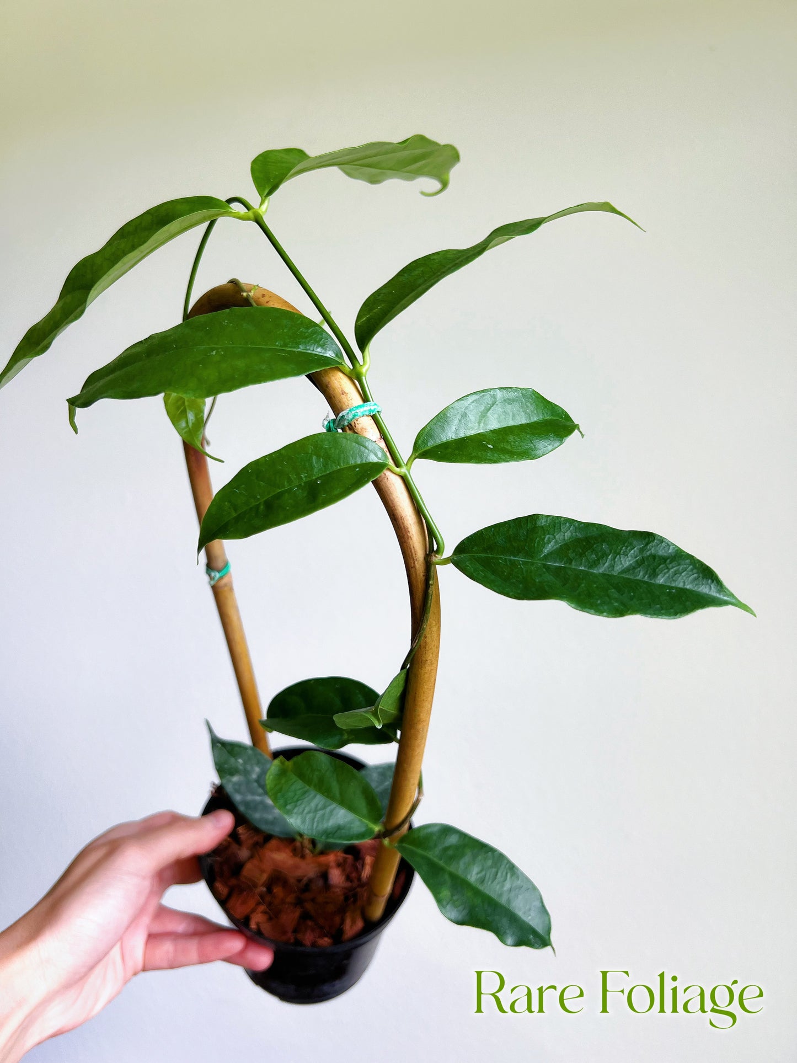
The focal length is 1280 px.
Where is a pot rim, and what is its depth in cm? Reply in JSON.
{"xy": [292, 945], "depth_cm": 65.7}
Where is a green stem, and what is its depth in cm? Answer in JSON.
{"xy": [357, 375], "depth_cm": 50.6}
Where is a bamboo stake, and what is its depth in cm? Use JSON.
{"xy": [413, 566], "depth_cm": 51.0}
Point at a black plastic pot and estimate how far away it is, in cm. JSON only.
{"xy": [310, 960], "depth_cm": 67.3}
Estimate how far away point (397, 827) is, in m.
0.592
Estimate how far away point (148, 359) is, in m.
0.475
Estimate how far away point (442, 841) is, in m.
0.583
